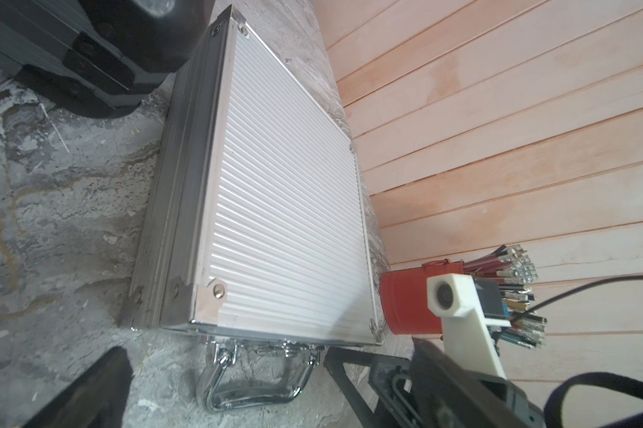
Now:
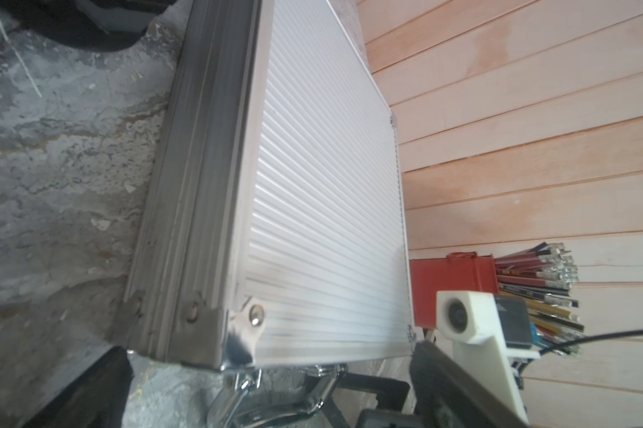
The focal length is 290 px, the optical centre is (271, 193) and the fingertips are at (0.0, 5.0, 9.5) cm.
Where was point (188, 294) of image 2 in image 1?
[172, 280]
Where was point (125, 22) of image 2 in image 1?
[126, 101]
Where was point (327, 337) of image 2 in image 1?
[284, 316]
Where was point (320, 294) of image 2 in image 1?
[278, 283]
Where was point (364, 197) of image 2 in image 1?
[321, 210]
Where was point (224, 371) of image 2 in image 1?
[199, 339]
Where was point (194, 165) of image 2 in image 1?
[177, 193]
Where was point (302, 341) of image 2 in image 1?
[261, 315]
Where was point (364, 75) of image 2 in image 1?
[320, 114]
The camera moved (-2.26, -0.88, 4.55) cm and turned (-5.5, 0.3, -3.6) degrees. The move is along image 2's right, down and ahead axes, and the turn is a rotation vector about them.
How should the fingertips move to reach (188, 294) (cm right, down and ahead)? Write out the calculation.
Same point in image 1: (172, 280)
Lens distortion: small
Without the rotation = (172, 280) rotated by (5.5, -0.3, 3.6) degrees = (168, 244)
Shift in y = 244 − 294 = -50 px
Pixels from centre = 244 − 193 = 51 px
Depth = (focal length × move down − pixels from centre × move ahead) / shift = (290 × (-0.88) − 51 × 4.55) / (-50) = (-255.2 − 232.05) / (-50) = -487.25 / (-50) = 9.7 cm
Right of the camera ≈ -2.8 cm
Down from the camera ≈ 3.2 cm
Offset = (right, down, depth) − fingertips = (-2.8, 3.2, 9.7) − (0.0, 5.0, 9.5) = (-2.8, -1.8, 0.2) cm
Between the fingers? maybe
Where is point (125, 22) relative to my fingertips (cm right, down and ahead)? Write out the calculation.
Same point in image 1: (126, 101)
Lens distortion: small
Without the rotation = (126, 101) rotated by (5.5, -0.3, 3.6) degrees = (126, 60)
Shift in y = 60 − 22 = 38 px
Pixels from centre = 60 − 193 = -133 px
Depth = (focal length × move down − pixels from centre × move ahead) / shift = (290 × (-0.88) − (-133) × 4.55) / 38 = (-255.2 − (-605.15)) / 38 = 349.95 / 38 = 9.2 cm
Right of the camera ≈ -4.6 cm
Down from the camera ≈ -5.1 cm
Offset = (right, down, depth) − fingertips = (-4.6, -5.1, 9.2) − (0.0, 5.0, 9.5) = (-4.6, -10.1, -0.3) cm
Between the fingers? no
